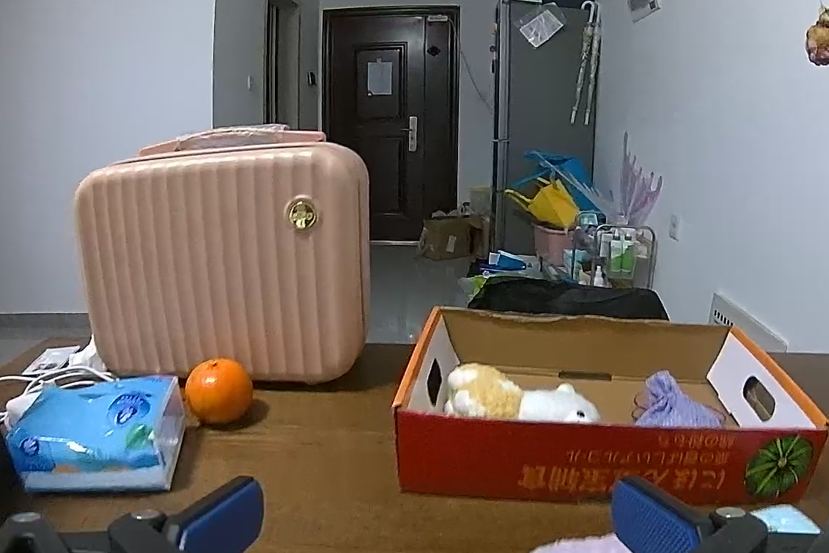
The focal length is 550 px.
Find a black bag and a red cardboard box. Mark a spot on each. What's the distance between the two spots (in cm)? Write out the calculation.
Black bag: at (542, 297), depth: about 133.6 cm
Red cardboard box: at (761, 459), depth: about 35.0 cm
Gap across the image: about 20.5 cm
Depth gap = 133.6 - 35.0 = 98.6 cm
Straight-line distance = sqrt(gap across the image^2 + depth gap^2) = sqrt(20.5^2 + 98.6^2) = 100.7 cm
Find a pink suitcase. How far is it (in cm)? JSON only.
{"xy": [215, 240], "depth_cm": 48.4}
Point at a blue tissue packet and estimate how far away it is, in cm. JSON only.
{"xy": [105, 436], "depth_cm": 35.9}
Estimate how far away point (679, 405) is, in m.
0.430
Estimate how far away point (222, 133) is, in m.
0.528
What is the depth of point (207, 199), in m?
0.468
